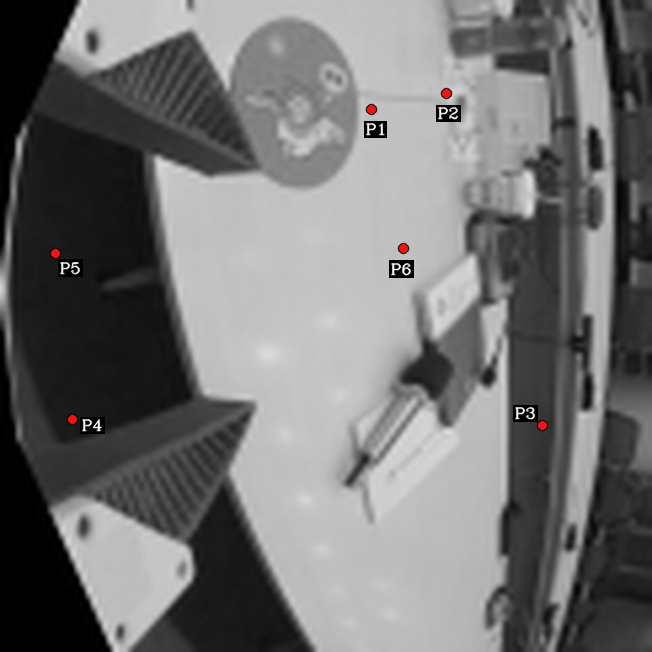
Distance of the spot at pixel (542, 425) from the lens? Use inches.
about 132.7 inches
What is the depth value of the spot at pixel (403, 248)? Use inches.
about 29.4 inches
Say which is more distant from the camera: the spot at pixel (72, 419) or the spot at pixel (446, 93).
the spot at pixel (72, 419)
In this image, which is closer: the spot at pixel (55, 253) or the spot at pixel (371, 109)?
the spot at pixel (371, 109)
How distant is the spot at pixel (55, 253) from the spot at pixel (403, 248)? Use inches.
about 33.1 inches
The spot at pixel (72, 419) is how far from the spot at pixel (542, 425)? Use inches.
about 131.5 inches
